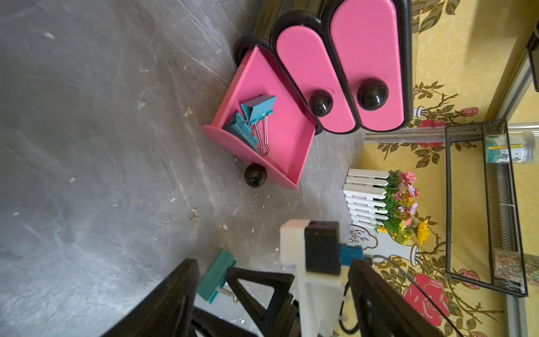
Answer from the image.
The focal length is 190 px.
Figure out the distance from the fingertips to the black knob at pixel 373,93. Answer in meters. About 0.185 m from the black knob at pixel 373,93.
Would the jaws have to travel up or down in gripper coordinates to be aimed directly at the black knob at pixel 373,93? For pointing at the black knob at pixel 373,93, the required vertical shift in the tool frame is up.
